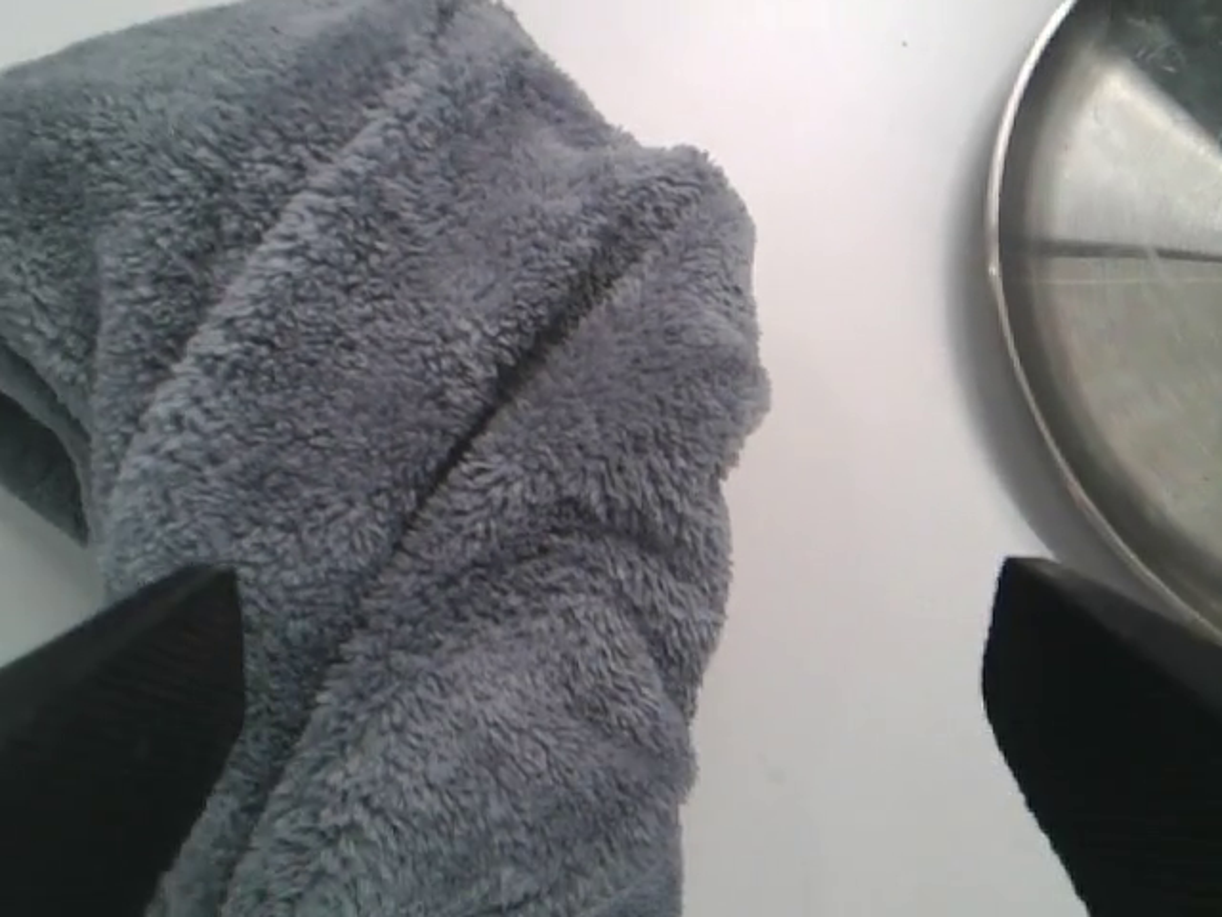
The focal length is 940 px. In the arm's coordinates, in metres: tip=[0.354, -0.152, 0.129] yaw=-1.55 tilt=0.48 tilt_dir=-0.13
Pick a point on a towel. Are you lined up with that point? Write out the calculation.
Towel: at (438, 476)
Where the gripper would land: (596, 627)
Offset right in the picture ≈ -0.028 m
Offset up in the picture ≈ 0.027 m
Picture right, in the arm's axes = (cos(yaw), sin(yaw)) = (cos(-1.55), sin(-1.55)) = (0.021, -1.000)
Picture up, in the arm's axes = (-sin(yaw), cos(yaw)) = (1.000, 0.021)
Move = offset right × picture right + offset up × picture up = -0.028 × (0.021, -1.000) + 0.027 × (1.000, 0.021) = (0.026, 0.029) m
New position = tip + move = (0.354, -0.152) + (0.026, 0.029) = (0.380, -0.123) m
Length of the move = √(0.026² + 0.029²) = 0.039 m
Lined up (within 0.02 m)? 0.039 ≥ 0.02, so no
